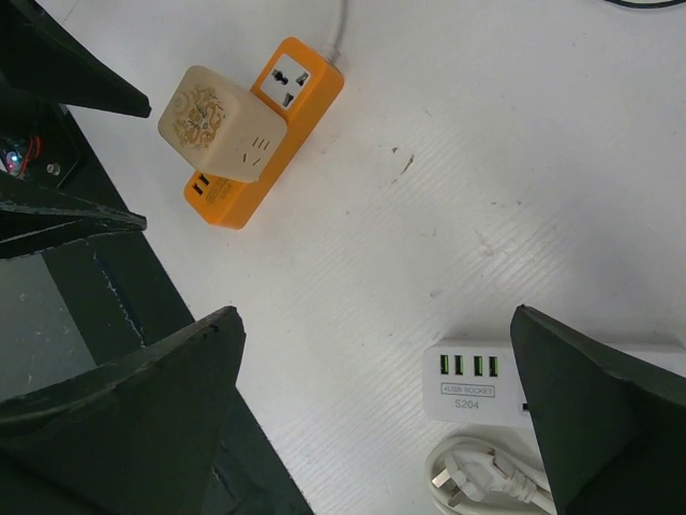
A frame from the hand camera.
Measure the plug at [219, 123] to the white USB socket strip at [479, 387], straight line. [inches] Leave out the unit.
9.2

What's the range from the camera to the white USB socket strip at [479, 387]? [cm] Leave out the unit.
28.3

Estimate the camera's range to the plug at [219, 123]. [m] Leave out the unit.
0.301

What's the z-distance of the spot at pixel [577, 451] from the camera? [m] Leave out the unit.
0.098

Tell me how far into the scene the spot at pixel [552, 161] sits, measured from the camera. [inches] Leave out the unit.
11.7

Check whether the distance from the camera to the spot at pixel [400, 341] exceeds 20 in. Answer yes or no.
no

